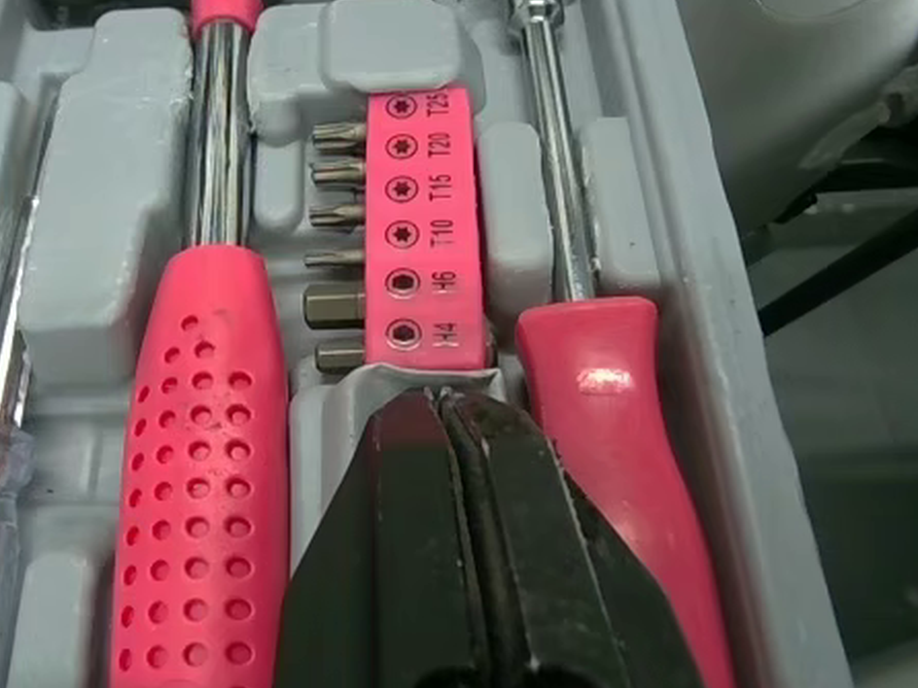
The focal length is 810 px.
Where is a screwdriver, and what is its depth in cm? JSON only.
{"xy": [587, 347], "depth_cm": 9.2}
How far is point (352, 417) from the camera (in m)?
0.09
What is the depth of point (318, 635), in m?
0.06
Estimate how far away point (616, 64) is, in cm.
11.2
